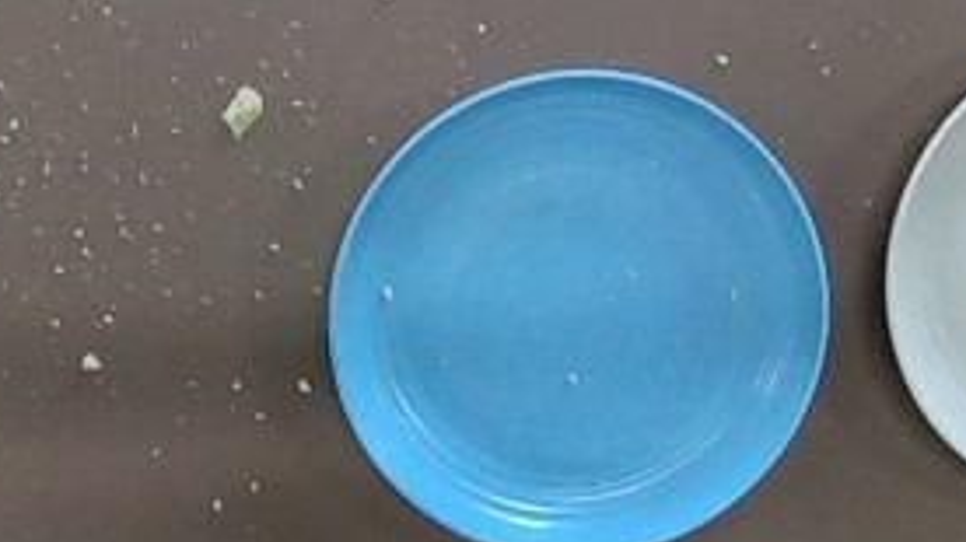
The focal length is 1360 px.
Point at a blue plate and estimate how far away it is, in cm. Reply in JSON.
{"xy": [575, 284], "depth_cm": 55.2}
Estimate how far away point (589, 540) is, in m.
0.554
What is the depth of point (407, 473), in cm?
54.7
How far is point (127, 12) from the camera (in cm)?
54.3
